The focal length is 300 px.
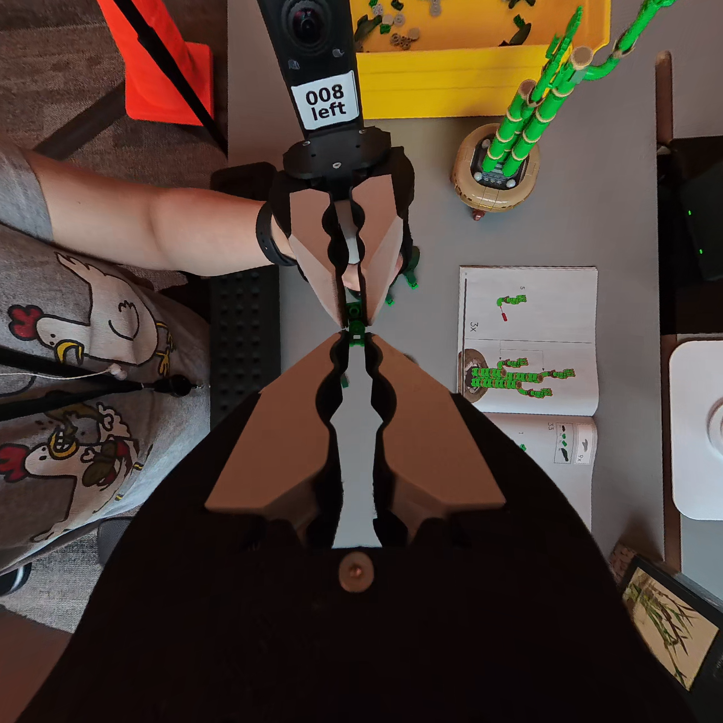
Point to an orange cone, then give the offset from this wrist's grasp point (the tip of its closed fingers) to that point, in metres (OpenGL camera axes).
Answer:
[152,90], offset (-0.718, 0.919, -0.892)

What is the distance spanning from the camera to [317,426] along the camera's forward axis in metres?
0.083

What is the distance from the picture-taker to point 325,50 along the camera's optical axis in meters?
0.169

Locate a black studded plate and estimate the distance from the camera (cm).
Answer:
(244, 344), 40.8 cm

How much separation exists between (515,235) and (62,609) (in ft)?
6.500

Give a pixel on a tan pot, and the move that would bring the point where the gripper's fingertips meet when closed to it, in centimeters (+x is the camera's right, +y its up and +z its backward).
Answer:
(497, 191), offset (16.2, 18.7, -20.5)

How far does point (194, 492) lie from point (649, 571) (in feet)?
1.662

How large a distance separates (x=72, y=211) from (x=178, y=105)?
3.767 feet

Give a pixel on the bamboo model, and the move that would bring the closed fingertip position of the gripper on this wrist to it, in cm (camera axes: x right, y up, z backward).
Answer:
[520,129], offset (16.4, 22.3, -15.6)

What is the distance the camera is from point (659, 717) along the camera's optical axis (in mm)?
39

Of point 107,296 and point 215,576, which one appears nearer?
point 215,576

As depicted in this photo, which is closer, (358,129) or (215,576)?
(215,576)

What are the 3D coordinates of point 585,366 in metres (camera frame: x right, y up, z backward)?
(0.292, -0.006, -0.395)

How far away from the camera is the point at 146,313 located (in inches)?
15.51

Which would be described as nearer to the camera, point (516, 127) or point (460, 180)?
point (516, 127)

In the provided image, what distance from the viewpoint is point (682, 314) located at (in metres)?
0.394

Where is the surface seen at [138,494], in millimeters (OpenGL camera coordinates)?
(-306, -182, -415)

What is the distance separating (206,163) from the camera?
1.177 metres

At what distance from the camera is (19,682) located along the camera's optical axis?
0.218 meters

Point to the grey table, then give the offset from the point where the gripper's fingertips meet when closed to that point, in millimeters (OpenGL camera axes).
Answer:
(422, 242), offset (86, 150, -263)

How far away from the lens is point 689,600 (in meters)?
0.303

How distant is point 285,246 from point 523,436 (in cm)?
37.4

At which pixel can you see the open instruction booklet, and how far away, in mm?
(528,340), 405 mm
